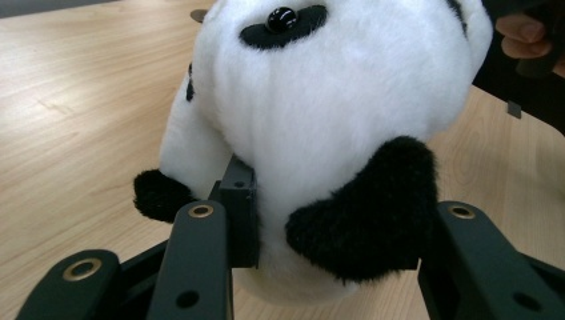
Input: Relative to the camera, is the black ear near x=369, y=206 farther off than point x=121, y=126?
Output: no
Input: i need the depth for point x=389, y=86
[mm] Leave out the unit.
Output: 84
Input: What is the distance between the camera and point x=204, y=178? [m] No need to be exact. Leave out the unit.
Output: 0.11
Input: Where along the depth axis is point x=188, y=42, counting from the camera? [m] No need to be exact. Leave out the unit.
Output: 0.36
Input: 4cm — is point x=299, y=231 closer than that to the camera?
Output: no
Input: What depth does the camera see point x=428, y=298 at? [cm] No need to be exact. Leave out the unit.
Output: 7
